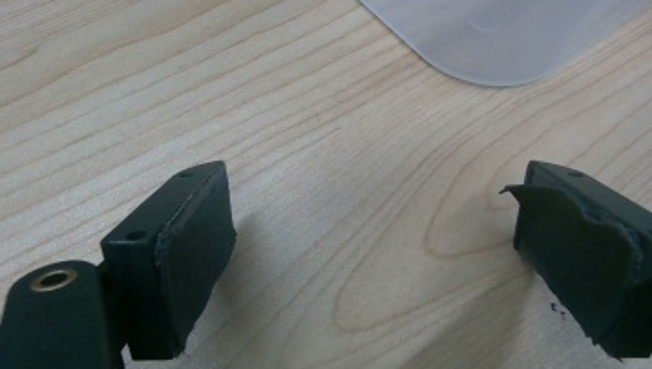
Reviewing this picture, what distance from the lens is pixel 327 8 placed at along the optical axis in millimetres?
143

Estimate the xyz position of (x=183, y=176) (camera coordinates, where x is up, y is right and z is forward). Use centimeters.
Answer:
(0.2, -3.0, 8.5)

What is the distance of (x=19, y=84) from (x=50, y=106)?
15 millimetres

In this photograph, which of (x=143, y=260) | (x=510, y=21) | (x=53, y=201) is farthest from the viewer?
(x=510, y=21)

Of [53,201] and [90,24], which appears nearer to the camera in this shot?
[53,201]

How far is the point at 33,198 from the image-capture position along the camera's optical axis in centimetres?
11.4

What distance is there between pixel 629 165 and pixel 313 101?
0.321 feet

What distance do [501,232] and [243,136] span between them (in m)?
0.079

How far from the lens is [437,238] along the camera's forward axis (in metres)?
0.105

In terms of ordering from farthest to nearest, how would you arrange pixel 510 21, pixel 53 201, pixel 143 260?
pixel 510 21 → pixel 53 201 → pixel 143 260

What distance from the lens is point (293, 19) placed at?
0.141m

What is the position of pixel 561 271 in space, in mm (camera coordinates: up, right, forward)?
(-17, 47, 75)

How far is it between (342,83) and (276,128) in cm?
2.6

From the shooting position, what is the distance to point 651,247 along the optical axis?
0.057m

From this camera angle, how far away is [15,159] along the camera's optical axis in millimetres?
119

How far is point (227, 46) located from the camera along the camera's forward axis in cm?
13.6

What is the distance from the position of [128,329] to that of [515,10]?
0.498ft

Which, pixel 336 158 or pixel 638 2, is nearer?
pixel 336 158

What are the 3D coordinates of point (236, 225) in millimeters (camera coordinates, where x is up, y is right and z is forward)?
(-11, -24, 109)

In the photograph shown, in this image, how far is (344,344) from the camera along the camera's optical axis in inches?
3.73

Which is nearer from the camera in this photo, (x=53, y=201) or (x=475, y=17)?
(x=53, y=201)

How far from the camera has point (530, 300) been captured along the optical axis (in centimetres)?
9.8

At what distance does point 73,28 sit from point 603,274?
0.554ft
